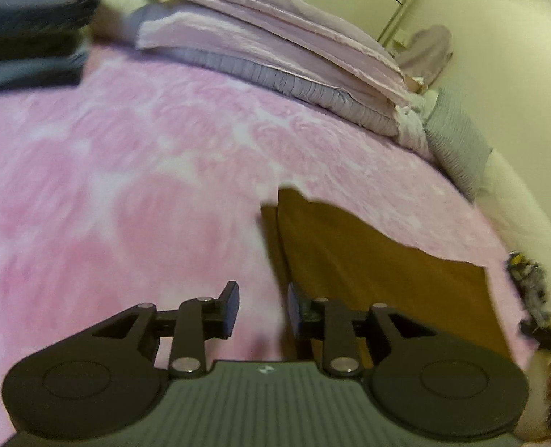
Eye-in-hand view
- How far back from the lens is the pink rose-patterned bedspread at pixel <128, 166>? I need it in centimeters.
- 23.8cm
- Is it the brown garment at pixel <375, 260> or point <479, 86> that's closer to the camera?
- the brown garment at pixel <375, 260>
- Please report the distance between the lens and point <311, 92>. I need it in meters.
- 0.616m
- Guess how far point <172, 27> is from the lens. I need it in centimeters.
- 40.3cm
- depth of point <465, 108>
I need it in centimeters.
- 127.0cm
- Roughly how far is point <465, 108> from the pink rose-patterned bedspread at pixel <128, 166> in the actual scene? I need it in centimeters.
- 180.6cm
